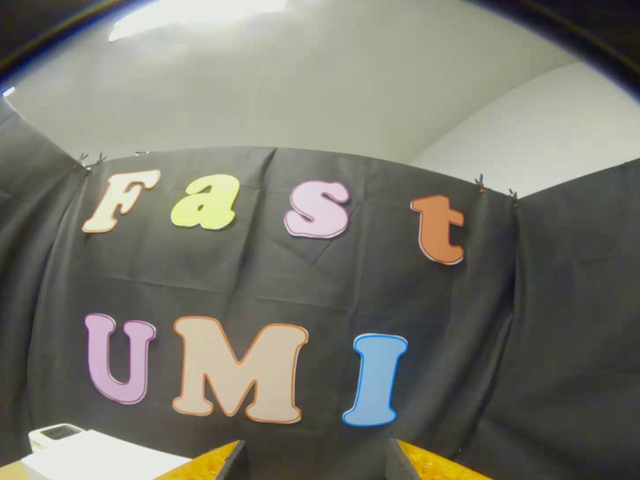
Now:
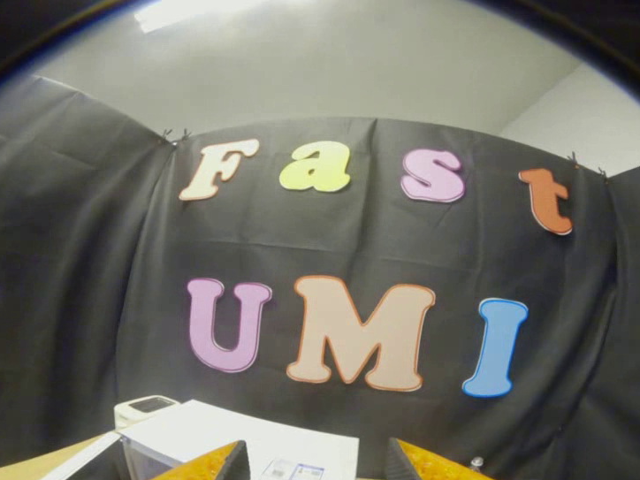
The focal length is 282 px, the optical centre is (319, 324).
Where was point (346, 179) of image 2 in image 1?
[230, 216]
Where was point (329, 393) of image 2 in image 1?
[216, 424]
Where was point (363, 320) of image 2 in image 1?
[239, 358]
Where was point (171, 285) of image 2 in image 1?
[72, 317]
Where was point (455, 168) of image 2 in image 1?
[342, 201]
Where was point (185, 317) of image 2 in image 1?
[84, 351]
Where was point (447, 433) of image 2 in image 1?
[333, 460]
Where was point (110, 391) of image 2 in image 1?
[25, 418]
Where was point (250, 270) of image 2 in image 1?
[138, 308]
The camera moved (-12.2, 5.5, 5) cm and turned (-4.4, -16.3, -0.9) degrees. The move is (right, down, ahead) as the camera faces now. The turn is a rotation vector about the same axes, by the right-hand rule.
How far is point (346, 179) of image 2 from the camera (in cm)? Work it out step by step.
In image 1: (230, 216)
Lens distortion: too large to triangulate
Depth: about 75.3 cm
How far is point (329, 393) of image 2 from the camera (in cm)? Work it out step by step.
In image 1: (216, 424)
Lens distortion: too large to triangulate
Depth: about 77.7 cm
